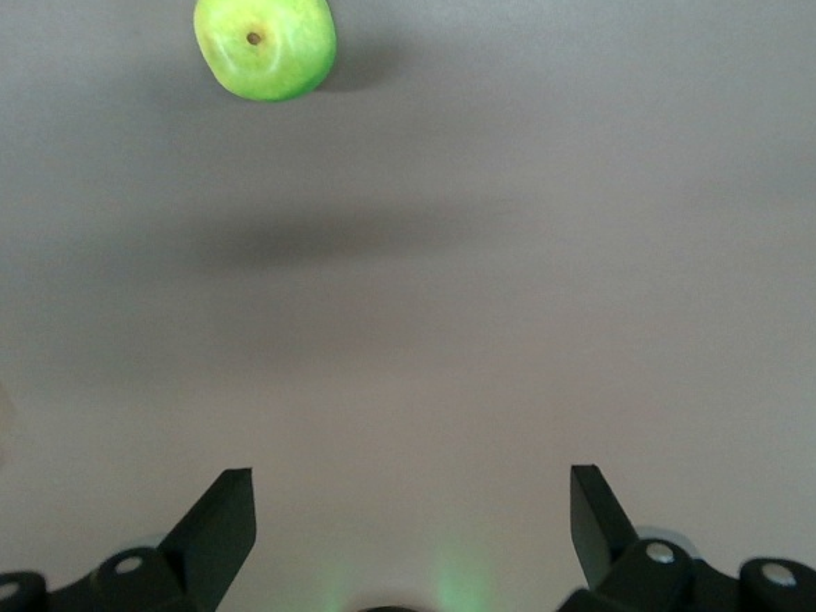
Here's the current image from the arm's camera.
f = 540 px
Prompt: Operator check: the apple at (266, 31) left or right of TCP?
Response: Easy: left.

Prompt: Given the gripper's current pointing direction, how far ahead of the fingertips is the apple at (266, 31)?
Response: Estimated 169 millimetres.

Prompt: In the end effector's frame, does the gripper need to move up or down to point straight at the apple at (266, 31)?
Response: Move the gripper up.

